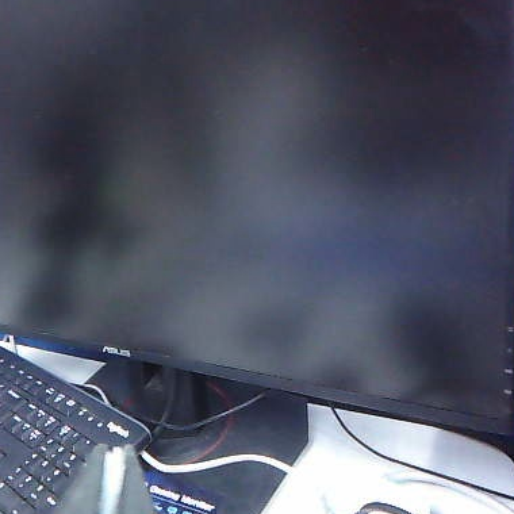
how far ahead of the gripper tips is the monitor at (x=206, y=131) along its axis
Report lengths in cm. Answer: 26
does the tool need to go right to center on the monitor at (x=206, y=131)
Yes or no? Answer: Yes.
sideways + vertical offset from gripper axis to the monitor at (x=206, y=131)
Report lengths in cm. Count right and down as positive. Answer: [2, 6]
